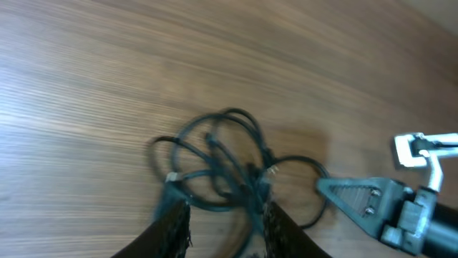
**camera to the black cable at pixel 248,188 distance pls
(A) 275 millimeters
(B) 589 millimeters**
A

